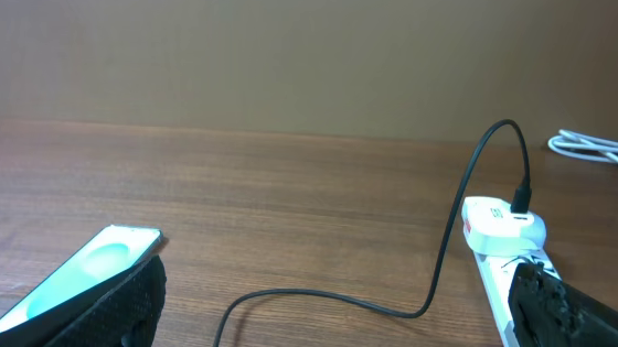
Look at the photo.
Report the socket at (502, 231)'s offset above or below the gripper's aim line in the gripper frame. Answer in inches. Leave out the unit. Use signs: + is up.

-5.3

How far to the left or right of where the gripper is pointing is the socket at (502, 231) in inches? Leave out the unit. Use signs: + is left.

-5.9

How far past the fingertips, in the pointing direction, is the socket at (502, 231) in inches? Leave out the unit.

7.7

